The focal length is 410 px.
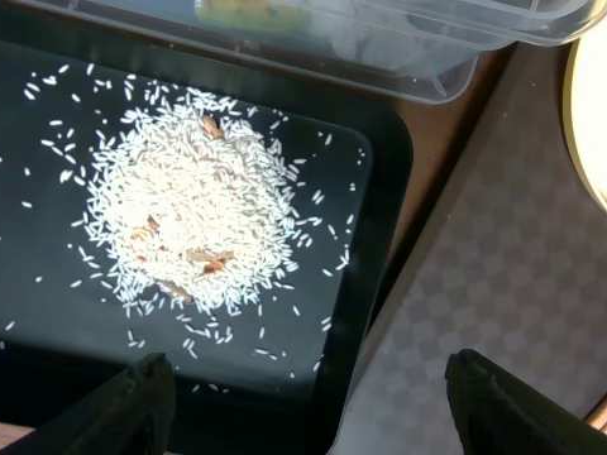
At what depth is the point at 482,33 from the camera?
0.432 feet

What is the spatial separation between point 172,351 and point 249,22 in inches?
7.10

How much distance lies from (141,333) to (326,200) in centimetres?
12.8

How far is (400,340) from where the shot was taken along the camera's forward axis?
23.8 cm

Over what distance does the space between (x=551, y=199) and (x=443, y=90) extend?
0.09 metres

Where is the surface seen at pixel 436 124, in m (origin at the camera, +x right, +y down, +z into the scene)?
(0.072, -0.056, 0.221)

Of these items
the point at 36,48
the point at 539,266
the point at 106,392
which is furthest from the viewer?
the point at 539,266

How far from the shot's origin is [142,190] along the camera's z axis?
21.3cm

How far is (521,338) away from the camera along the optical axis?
0.24 metres

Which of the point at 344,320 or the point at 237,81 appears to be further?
the point at 344,320

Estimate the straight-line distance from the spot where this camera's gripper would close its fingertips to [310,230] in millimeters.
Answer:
135

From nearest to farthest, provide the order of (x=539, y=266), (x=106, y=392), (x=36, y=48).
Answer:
(x=106, y=392)
(x=36, y=48)
(x=539, y=266)

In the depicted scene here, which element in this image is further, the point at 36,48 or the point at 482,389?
the point at 36,48

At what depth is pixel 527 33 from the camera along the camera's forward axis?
11.8 centimetres

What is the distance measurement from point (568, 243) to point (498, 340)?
2.72 inches

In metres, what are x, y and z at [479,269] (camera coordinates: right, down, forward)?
(0.101, 0.024, 0.234)

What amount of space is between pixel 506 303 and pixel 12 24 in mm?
300

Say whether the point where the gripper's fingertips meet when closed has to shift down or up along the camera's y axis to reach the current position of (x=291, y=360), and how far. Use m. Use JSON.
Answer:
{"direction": "down", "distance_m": 0.043}

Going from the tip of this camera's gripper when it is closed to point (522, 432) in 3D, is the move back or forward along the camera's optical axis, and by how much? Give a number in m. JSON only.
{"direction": "back", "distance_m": 0.029}

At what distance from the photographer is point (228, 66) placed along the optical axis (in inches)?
8.18

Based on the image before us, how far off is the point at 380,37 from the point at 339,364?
0.17 m

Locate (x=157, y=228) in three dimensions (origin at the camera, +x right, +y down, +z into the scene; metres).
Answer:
(-0.077, 0.000, 0.217)

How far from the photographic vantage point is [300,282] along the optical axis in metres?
0.23

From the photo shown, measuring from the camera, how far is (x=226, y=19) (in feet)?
0.64

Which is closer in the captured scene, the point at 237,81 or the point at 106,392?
the point at 106,392

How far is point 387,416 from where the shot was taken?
0.24 m

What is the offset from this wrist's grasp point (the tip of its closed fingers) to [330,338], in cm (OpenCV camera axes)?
(1.5, 3.0, 14.1)
